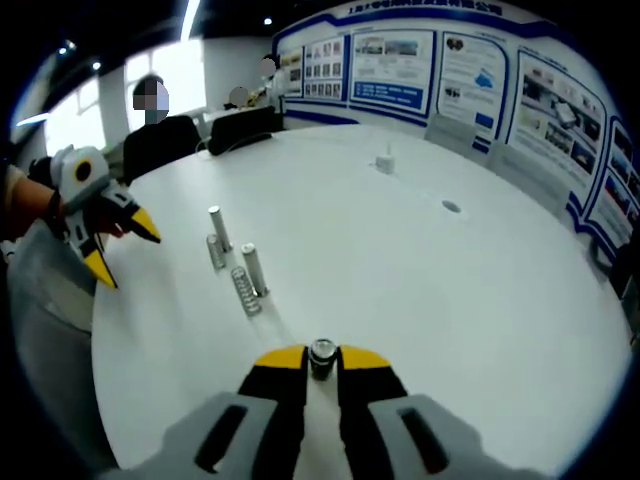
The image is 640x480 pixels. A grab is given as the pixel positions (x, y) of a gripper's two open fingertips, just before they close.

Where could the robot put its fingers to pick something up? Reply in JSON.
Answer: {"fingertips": [[203, 235], [235, 234]]}

